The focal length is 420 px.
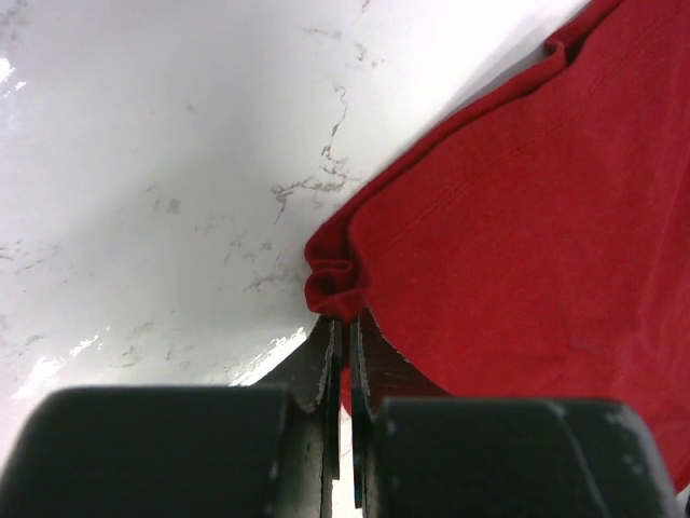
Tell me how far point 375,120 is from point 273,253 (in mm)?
53

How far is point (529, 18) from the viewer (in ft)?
0.484

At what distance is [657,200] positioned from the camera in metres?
0.217

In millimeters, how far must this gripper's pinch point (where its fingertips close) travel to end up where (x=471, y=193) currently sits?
65

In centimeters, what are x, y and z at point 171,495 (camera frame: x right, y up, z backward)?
(-1.2, -1.6, -2.9)

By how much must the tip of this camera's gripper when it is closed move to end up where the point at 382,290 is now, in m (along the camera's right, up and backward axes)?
(0.013, 0.008, -0.005)

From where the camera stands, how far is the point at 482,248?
0.171 meters

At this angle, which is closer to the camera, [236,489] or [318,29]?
[236,489]

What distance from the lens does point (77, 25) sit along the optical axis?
89 millimetres

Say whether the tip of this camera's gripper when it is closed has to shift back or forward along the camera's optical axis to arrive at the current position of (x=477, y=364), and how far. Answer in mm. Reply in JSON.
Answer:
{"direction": "forward", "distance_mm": 48}

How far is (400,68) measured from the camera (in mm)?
130

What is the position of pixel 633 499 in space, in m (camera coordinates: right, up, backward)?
(0.019, -0.016, -0.029)

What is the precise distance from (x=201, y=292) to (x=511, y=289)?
13.3cm

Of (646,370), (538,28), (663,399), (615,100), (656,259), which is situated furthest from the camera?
(663,399)

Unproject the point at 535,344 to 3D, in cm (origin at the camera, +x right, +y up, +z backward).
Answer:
(9.3, -4.2, -21.3)

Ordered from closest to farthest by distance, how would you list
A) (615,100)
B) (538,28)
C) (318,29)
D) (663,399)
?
(318,29)
(538,28)
(615,100)
(663,399)

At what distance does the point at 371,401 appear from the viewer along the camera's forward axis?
0.069 m

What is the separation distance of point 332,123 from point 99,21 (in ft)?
0.202

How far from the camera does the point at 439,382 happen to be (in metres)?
0.189

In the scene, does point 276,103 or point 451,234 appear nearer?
point 276,103

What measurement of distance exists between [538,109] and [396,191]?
66 mm

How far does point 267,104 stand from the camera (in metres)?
0.115

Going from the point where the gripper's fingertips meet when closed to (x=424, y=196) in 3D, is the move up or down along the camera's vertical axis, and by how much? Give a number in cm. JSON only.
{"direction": "up", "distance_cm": 4.1}

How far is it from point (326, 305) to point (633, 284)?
19.5cm

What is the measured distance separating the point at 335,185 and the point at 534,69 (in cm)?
8.6

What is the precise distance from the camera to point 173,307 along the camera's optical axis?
0.402 ft

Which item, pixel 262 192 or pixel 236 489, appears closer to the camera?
pixel 236 489
